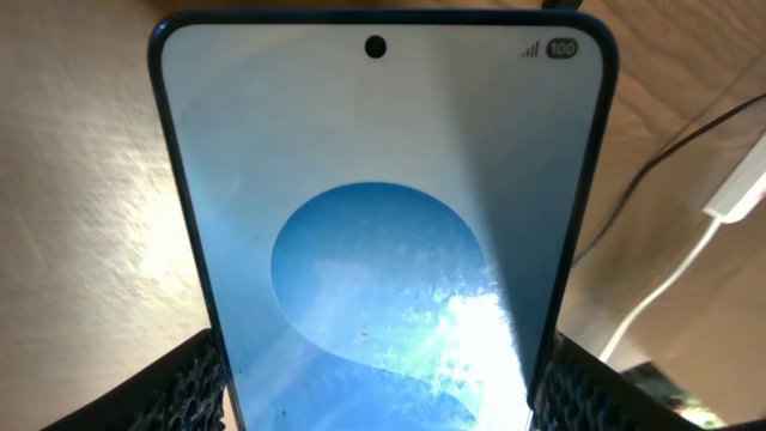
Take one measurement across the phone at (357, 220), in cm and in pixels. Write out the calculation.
Real size ≈ 7.4 cm
Edge pixels: (186, 220), (579, 220)
Size in the image = 579 - 186 = 393 px
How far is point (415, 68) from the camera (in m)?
0.061
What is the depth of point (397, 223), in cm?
7.2
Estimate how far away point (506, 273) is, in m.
0.076
